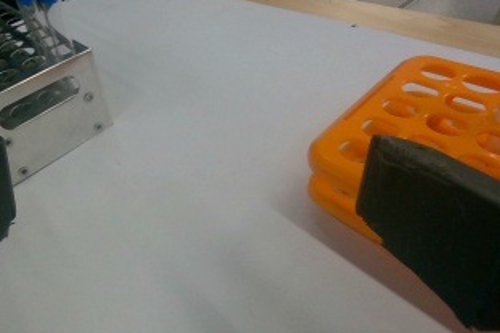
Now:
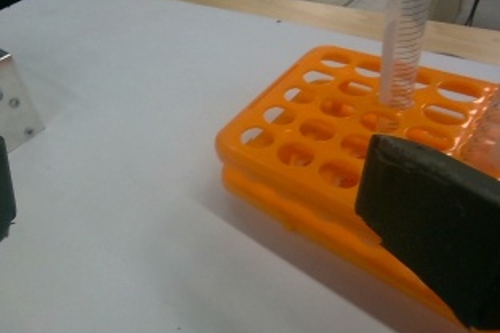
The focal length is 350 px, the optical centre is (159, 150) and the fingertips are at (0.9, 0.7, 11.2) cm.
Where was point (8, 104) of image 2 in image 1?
[83, 98]
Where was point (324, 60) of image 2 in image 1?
[424, 71]
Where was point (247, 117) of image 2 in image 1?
[344, 128]
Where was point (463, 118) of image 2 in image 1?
out of view
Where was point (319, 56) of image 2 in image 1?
[418, 67]
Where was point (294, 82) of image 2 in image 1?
[392, 93]
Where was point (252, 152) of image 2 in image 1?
[350, 165]
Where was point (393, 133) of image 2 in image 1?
out of view
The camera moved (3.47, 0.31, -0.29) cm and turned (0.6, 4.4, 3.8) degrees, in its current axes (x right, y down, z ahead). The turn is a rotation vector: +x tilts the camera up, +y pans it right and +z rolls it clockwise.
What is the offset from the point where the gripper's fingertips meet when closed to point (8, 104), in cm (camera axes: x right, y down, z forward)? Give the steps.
Same point in image 1: (83, 98)
Lens distortion: small
With the camera's turn undone = (83, 98) rotated by (-0.6, -4.4, -3.8) degrees = (51, 107)
Parallax in x = 51 - 8 = 43 px
Pixels from centre = 51 - 159 = -108 px
Depth = (focal length * move right - pixels from centre * move ahead) / parallax = (350 * 3.47 - (-108) * (-0.29)) / 43 = (1214.5 - 31.32) / 43 = 1183.18 / 43 = 27.5 cm
Right of the camera = (x - centre x) * depth / focal length = (8 - 159) * 27.5 / 350 = -11.9 cm
Down from the camera = (y - centre y) * depth / focal length = (104 - 150) * 27.5 / 350 = -3.6 cm
Offset = (right, down, depth) - fingertips = (-11.9, -3.6, 27.5) - (0.9, 0.7, 11.2) = (-12.8, -4.3, 16.3) cm
Between the fingers? no
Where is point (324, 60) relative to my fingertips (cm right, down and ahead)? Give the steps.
Same point in image 1: (424, 71)
Lens distortion: small
With the camera's turn undone = (424, 71) rotated by (-0.6, -4.4, -3.8) degrees = (378, 63)
Parallax in x = 378 - 324 = 54 px
Pixels from centre = 378 - 159 = 219 px
Depth = (focal length * move right - pixels from centre * move ahead) / parallax = (350 * 3.47 - 219 * (-0.29)) / 54 = (1214.5 - (-63.51)) / 54 = 1278.01 / 54 = 23.7 cm
Right of the camera = (x - centre x) * depth / focal length = (324 - 159) * 23.7 / 350 = 11.2 cm
Down from the camera = (y - centre y) * depth / focal length = (60 - 150) * 23.7 / 350 = -6.1 cm
Offset = (right, down, depth) - fingertips = (11.2, -6.1, 23.7) - (0.9, 0.7, 11.2) = (10.3, -6.8, 12.5) cm
Between the fingers? no
